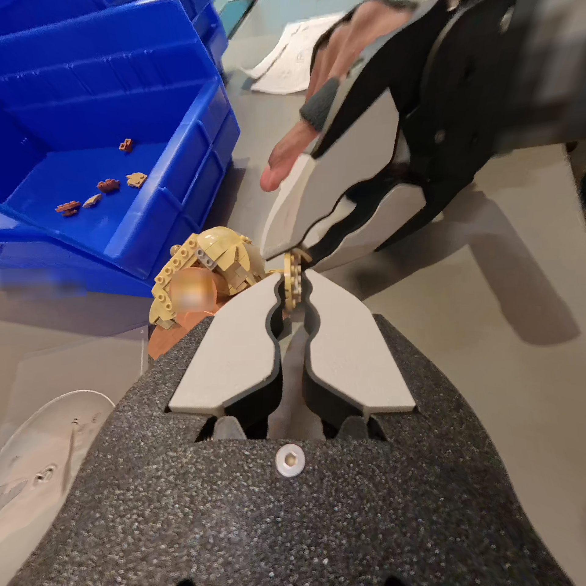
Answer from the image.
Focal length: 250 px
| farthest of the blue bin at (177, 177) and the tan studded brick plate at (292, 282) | blue bin |
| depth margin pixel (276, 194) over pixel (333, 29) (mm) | 108 |
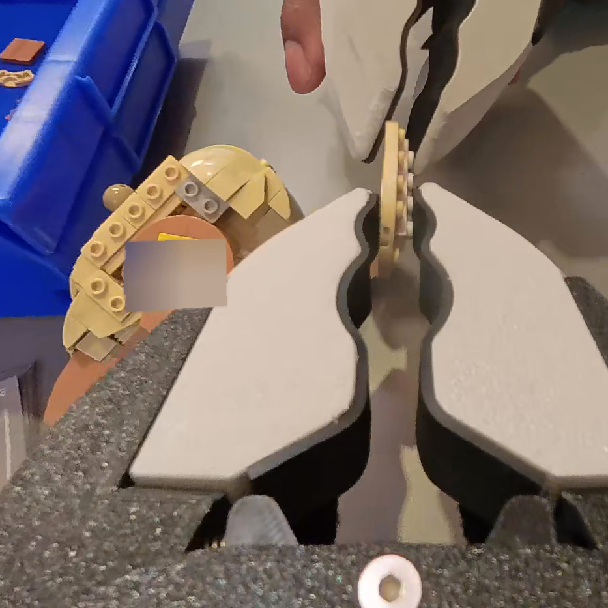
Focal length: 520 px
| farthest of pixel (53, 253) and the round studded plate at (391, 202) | pixel (53, 253) |
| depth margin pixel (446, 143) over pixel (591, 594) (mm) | 93 |
